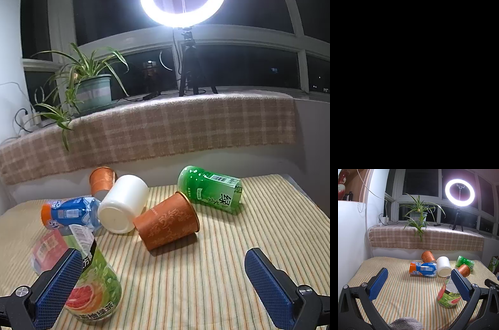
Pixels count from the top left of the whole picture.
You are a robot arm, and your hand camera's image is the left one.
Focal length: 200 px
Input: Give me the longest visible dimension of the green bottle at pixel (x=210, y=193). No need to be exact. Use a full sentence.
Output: The maximum extent of the green bottle at pixel (x=210, y=193) is roughly 5 inches.
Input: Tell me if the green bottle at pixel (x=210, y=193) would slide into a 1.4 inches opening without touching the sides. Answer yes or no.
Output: no
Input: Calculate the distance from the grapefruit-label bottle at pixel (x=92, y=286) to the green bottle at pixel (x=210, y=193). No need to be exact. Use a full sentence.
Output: The straight-line distance between the grapefruit-label bottle at pixel (x=92, y=286) and the green bottle at pixel (x=210, y=193) is 10 inches.
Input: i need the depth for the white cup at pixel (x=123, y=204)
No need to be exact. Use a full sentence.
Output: The distance from the camera to the white cup at pixel (x=123, y=204) comes out to 12 inches.
